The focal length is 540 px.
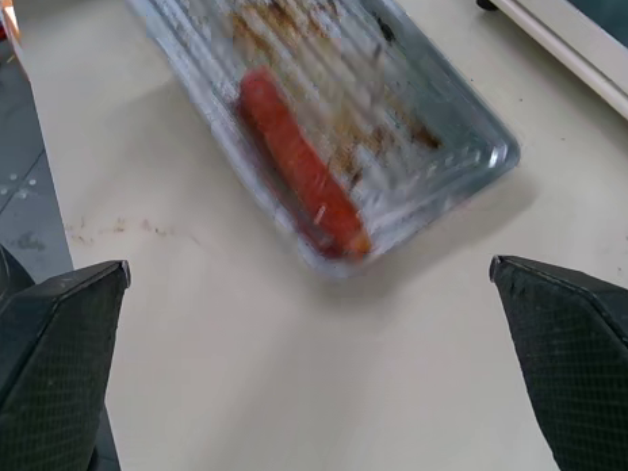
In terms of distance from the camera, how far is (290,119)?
231 mm

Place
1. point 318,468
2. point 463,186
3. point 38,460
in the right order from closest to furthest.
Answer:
point 38,460 < point 318,468 < point 463,186

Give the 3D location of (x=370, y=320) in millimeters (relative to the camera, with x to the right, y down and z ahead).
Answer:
(23, 35, 225)

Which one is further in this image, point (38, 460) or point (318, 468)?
point (318, 468)

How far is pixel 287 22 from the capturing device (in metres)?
0.28

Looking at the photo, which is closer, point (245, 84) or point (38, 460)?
point (38, 460)

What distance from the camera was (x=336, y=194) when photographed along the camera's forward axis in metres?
0.22

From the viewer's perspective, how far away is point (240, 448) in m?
0.19

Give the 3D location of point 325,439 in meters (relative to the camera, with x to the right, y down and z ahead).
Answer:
(0.004, 0.073, 0.191)

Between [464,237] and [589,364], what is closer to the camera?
[589,364]

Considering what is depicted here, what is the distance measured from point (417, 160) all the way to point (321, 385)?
11.7 cm

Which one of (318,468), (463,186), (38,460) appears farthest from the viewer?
(463,186)

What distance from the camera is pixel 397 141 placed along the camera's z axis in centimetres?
26.0

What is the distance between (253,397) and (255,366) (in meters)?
0.01

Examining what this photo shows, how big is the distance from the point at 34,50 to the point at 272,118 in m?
0.17

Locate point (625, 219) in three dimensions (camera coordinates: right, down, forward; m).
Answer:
(0.162, -0.008, 0.282)

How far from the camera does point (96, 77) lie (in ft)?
0.97

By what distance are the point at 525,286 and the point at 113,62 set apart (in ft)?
0.93

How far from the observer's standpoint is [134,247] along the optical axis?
234 millimetres

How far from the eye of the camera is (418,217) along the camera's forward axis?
0.24 metres

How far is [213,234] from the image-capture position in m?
0.24

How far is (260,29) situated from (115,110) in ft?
0.29

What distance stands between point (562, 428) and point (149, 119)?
25.3 centimetres
